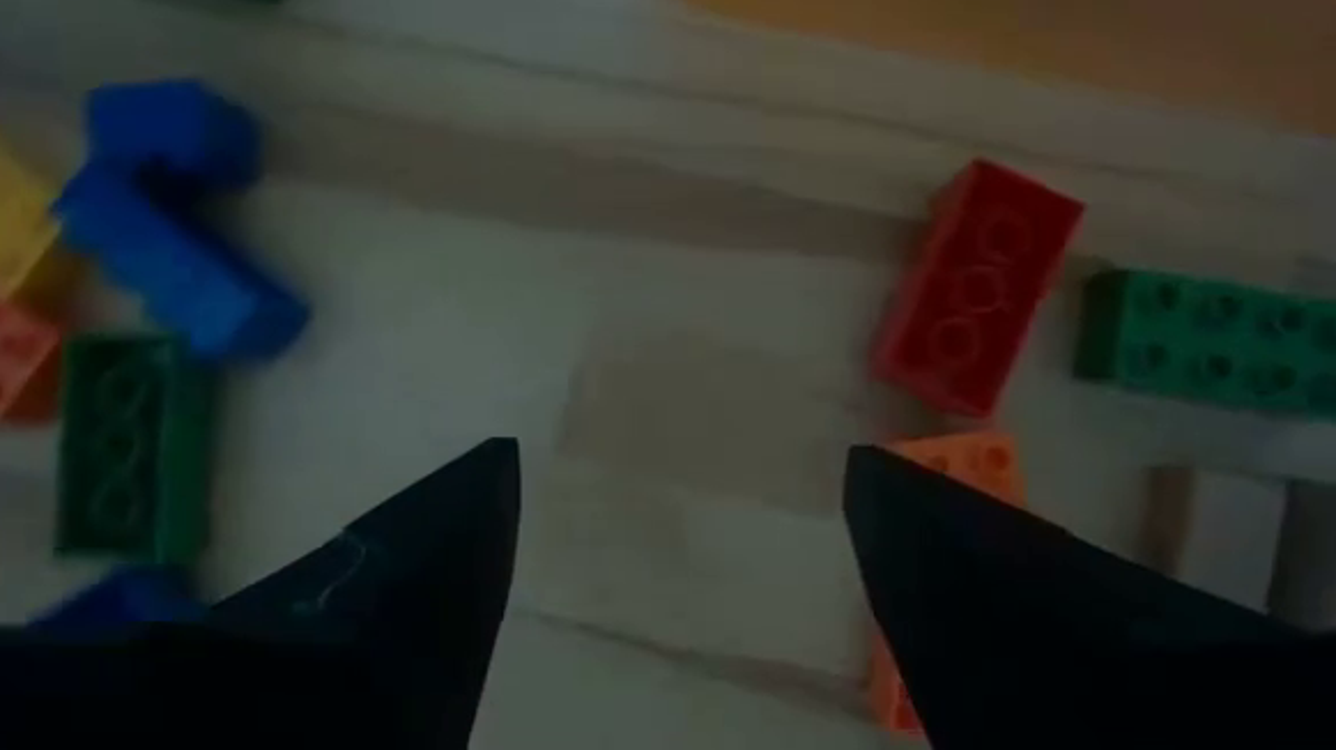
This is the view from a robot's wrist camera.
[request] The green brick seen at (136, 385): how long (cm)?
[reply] 6.2 cm
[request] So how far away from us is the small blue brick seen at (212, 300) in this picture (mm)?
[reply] 198 mm
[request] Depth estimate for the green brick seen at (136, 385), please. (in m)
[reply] 0.210 m
